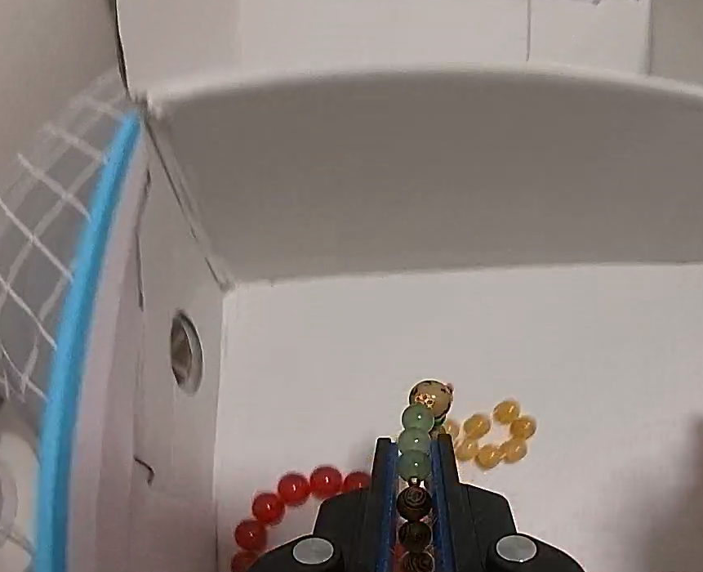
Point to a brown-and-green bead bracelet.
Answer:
(416, 493)

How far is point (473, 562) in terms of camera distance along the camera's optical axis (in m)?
0.074

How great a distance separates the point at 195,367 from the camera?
0.207 m

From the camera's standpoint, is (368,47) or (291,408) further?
(368,47)

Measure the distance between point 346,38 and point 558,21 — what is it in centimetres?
17.3

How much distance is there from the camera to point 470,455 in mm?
202

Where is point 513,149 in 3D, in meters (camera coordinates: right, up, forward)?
(0.064, 0.056, 0.189)

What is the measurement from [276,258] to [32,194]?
0.222m

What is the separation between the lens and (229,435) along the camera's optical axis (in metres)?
0.217

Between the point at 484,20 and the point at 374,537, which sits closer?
the point at 374,537

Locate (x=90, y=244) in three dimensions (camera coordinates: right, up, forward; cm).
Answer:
(-7.4, 1.3, 12.8)

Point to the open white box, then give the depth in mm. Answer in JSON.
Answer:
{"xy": [455, 176], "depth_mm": 203}

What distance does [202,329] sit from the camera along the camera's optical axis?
0.222 metres

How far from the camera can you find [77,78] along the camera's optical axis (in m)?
0.705

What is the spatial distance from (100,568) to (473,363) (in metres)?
0.180

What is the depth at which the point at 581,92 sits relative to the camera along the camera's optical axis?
0.539 ft

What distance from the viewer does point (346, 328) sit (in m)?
0.243

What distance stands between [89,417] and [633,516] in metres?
0.215

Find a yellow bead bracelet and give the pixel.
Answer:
[491,442]

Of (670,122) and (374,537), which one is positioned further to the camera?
(670,122)
